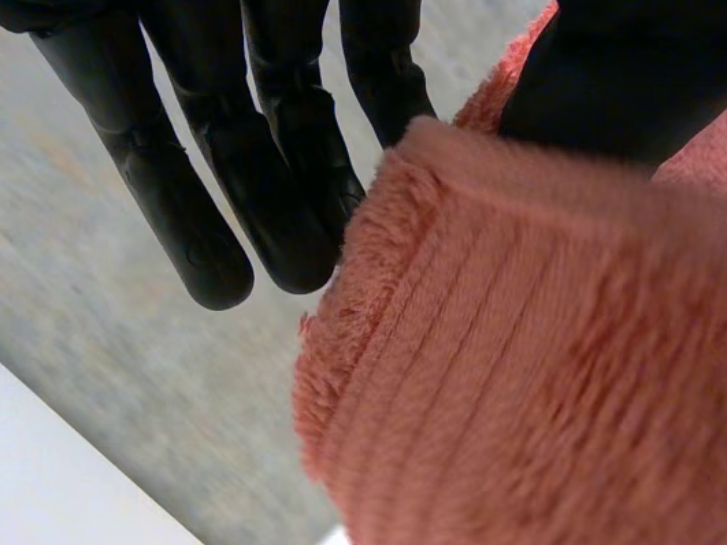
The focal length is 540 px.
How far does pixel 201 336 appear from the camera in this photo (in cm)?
68.4

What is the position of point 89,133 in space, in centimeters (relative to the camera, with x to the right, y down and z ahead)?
(-32.4, -16.4, 63.9)

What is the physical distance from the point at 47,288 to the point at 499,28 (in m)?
0.669

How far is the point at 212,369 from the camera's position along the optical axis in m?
0.689

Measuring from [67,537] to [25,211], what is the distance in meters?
0.370

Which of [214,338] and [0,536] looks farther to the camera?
[214,338]

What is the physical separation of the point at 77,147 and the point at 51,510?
1.341 feet

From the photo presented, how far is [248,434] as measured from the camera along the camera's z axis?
0.705 meters

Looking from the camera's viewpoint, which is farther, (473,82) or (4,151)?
(473,82)

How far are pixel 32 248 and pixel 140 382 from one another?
20.5 centimetres

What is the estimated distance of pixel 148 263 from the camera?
66.4 cm

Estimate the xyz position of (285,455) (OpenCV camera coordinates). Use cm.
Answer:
(-10.6, 24.8, 71.7)

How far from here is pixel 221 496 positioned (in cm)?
70.3

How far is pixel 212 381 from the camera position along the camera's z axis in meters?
0.691

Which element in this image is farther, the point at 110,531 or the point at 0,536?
the point at 110,531

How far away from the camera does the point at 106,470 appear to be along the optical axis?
2.129ft

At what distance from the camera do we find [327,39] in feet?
2.264
